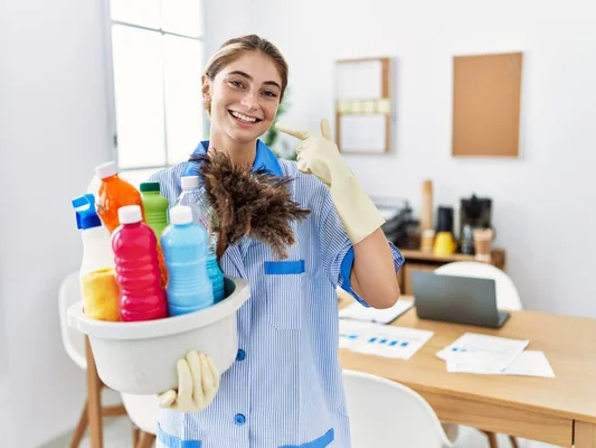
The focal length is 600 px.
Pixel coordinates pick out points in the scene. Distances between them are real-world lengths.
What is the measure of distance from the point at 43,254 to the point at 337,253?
188 cm

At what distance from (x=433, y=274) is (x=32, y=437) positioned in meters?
1.83

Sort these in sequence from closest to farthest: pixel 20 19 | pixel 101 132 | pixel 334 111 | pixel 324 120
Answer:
1. pixel 324 120
2. pixel 20 19
3. pixel 101 132
4. pixel 334 111

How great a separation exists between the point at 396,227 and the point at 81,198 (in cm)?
254

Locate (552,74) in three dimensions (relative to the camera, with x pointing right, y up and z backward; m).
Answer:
(1.29, 0.76, -3.05)

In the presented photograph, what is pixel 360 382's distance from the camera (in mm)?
1422

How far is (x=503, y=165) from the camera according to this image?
3209 millimetres

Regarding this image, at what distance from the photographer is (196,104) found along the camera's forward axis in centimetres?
348

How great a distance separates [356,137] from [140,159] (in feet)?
4.15

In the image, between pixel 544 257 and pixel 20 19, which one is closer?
pixel 20 19

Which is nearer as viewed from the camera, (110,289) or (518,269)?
(110,289)

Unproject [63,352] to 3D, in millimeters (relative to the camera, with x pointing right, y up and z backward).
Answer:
(-1047, -571, -2652)

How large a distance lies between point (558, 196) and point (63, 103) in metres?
2.45

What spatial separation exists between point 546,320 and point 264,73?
1440mm

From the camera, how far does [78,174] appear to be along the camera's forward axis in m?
2.69

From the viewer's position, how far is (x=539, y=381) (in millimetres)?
1554

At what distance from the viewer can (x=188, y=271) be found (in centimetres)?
77

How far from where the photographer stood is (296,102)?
3.70m

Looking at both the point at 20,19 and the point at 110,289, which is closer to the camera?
the point at 110,289

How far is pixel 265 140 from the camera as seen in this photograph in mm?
3558

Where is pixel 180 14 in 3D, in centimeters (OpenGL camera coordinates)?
(-65, 117, -332)

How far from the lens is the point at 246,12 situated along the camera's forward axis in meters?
3.75

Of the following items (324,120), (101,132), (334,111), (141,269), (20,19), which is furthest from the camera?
(334,111)
